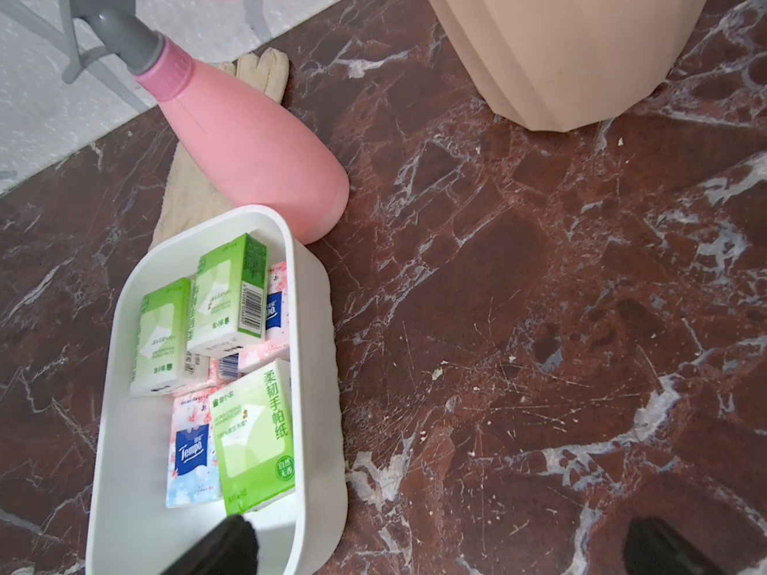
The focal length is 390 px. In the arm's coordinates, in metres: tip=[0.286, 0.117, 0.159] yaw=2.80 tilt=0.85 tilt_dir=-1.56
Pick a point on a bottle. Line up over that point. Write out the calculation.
Bottle: at (252, 157)
Spot straight below the gripper: (535, 483)
Gap right in the picture ~ -0.164 m
Gap up in the picture ~ 0.192 m
Picture right, in the arm's axes = (cos(yaw), sin(yaw)) = (cos(2.80), sin(2.80)) = (-0.942, 0.335)
Picture up, in the arm's axes = (-sin(yaw), cos(yaw)) = (-0.335, -0.942)
Move = gap right * picture right + gap up * picture up = -0.164 * (-0.942, 0.335) + 0.192 * (-0.335, -0.942) = (0.090, -0.236) m
Target = tip + move = (0.286, 0.117) + (0.090, -0.236) = (0.376, -0.119) m
Distance to move = sqrt(0.090**2 + (-0.236)**2) = 0.253 m
Lined up before the move (within 0.02 m)? 0.253 >= 0.02, so no
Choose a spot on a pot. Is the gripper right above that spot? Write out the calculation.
Pot: at (558, 37)
Spot straight below the gripper: (535, 483)
Gap right in the picture ~ 0.039 m
Gap up in the picture ~ 0.208 m
Picture right, in the arm's axes = (cos(yaw), sin(yaw)) = (cos(2.80), sin(2.80)) = (-0.942, 0.335)
Picture up, in the arm's axes = (-sin(yaw), cos(yaw)) = (-0.335, -0.942)
Move = gap right * picture right + gap up * picture up = 0.039 * (-0.942, 0.335) + 0.208 * (-0.335, -0.942) = (-0.106, -0.183) m
Target = tip + move = (0.286, 0.117) + (-0.106, -0.183) = (0.180, -0.066) m
Distance to move = sqrt((-0.106)**2 + (-0.183)**2) = 0.211 m
Lined up (within 0.02 m)? 0.211 >= 0.02, so no
